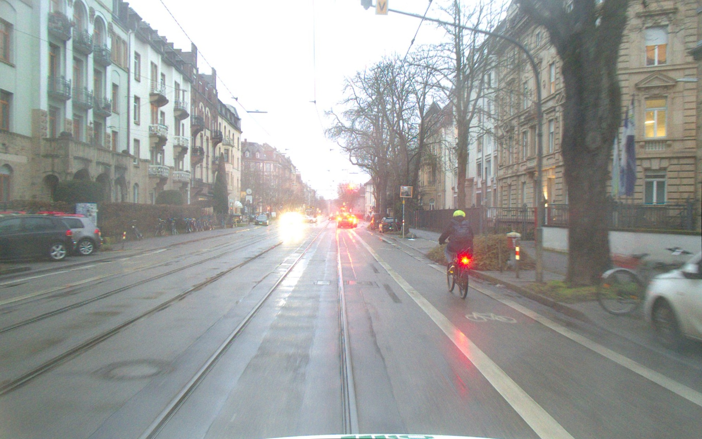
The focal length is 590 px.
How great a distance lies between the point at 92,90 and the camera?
3971 centimetres

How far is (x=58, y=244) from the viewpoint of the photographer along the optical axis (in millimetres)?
19291

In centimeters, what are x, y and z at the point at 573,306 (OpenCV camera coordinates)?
(373, 148, 1017)

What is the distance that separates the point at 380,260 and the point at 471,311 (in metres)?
10.9

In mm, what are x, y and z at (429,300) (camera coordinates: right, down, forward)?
(1365, 1506, 11042)

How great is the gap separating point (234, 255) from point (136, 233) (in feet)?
40.1

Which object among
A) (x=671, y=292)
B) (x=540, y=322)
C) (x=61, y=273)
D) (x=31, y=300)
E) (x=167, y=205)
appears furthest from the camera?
(x=167, y=205)

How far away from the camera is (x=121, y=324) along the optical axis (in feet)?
27.6

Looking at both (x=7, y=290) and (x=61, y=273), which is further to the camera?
(x=61, y=273)

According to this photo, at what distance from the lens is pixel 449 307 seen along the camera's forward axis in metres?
10.3

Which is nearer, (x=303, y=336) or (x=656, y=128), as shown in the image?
(x=303, y=336)

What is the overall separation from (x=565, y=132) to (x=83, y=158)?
30.5m

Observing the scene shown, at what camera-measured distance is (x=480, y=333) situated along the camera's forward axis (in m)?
8.11

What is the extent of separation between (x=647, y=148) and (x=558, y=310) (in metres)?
26.8

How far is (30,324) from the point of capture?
8248 millimetres

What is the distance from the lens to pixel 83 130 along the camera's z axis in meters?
38.7

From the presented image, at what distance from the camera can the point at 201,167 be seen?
74.8 metres

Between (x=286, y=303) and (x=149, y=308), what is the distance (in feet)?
7.45

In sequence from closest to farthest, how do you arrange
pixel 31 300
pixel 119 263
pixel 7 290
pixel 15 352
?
pixel 15 352
pixel 31 300
pixel 7 290
pixel 119 263

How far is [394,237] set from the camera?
4128 centimetres

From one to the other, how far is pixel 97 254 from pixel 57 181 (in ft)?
49.0

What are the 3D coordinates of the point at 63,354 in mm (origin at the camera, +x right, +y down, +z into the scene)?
(-3240, 1457, 6513)
